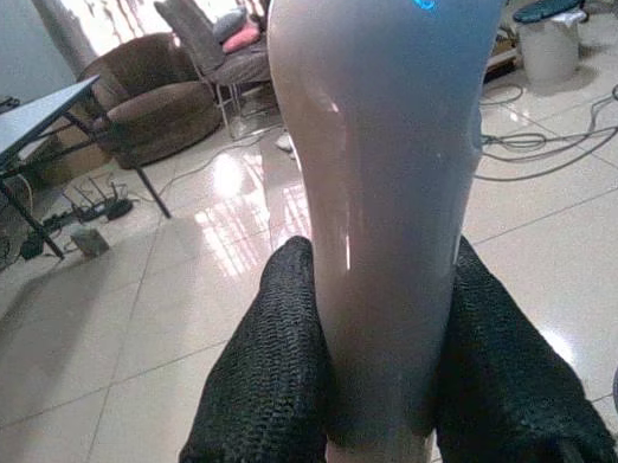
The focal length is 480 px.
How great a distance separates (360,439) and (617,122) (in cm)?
173.7

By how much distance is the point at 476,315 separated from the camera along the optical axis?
0.067 metres

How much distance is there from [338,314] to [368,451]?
0.089ft

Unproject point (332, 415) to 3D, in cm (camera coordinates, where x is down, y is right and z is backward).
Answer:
(2.7, 0.4, -7.2)

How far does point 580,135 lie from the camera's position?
1488 millimetres

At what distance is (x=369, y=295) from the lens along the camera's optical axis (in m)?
0.062

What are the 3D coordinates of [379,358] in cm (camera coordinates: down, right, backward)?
(1.8, 1.0, -6.6)

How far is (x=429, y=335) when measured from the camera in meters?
0.066

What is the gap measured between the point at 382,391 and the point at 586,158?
1.569 meters

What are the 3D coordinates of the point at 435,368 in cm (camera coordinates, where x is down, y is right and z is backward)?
(2.0, 1.9, -7.1)

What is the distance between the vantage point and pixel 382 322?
2.50 inches

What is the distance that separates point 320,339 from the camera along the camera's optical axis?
0.205 ft

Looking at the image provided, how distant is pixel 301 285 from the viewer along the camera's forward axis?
7.2 centimetres

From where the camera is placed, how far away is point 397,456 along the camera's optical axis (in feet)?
0.257

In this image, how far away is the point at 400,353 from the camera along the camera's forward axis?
2.59 inches
